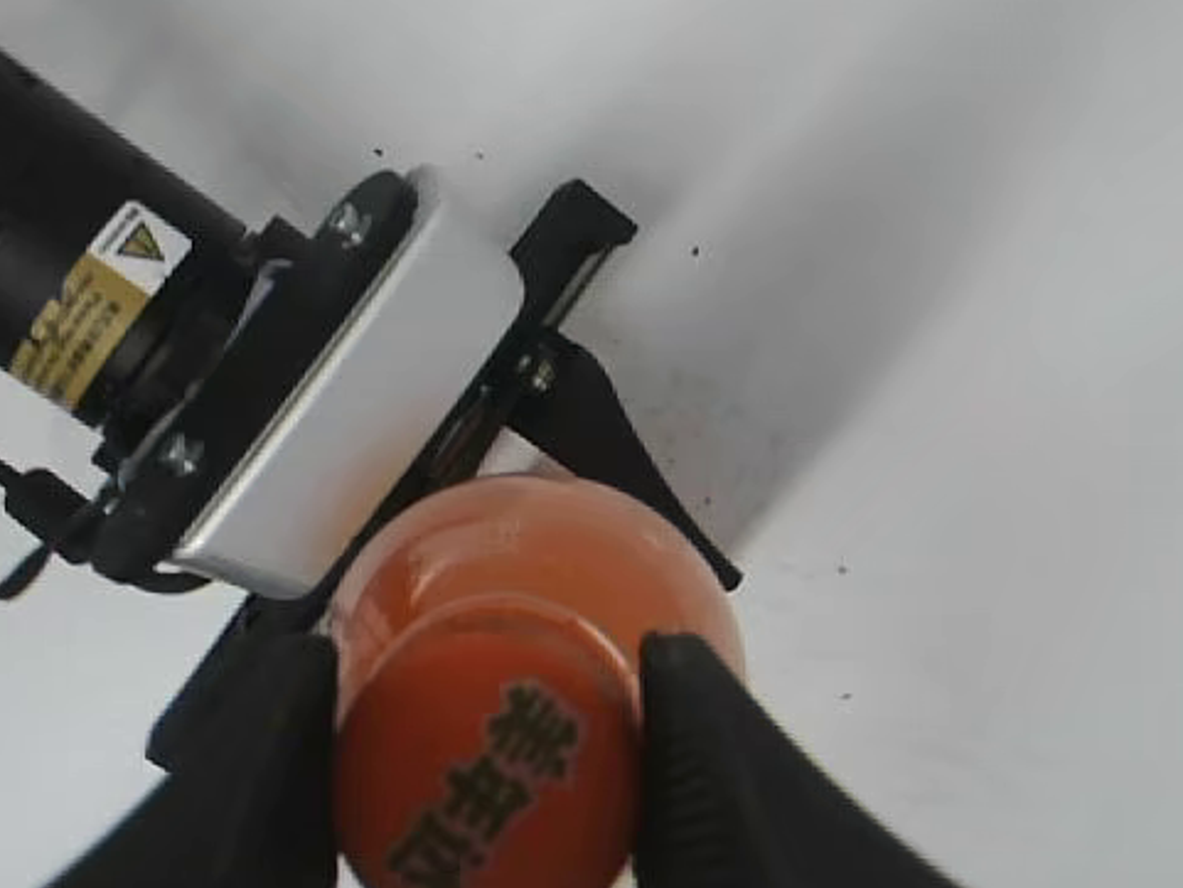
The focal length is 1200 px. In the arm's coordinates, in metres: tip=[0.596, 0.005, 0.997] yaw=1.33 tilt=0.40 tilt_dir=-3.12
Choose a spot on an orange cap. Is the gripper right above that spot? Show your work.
Orange cap: pixel (493, 788)
Going straight down, the gripper lands at: (493, 726)
Gap right in the image ~ 0.001 m
Gap up in the image ~ -0.002 m
Image right, in the arm's axes = (cos(yaw), sin(yaw)) = (cos(1.33), sin(1.33)) = (0.238, 0.971)
Image up, in the arm's axes = (-sin(yaw), cos(yaw)) = (-0.971, 0.238)
Move = gap right * image right + gap up * image up = 0.001 * (0.238, 0.971) + (-0.002) * (-0.971, 0.238) = (0.002, 0.000) m
Target = tip + move = (0.596, 0.005) + (0.002, 0.000) = (0.598, 0.005) m
Length of the move = sqrt(0.002**2 + 0.000**2) = 0.002 m
Lined up (within 0.02 m)? 0.002 < 0.02, so yes
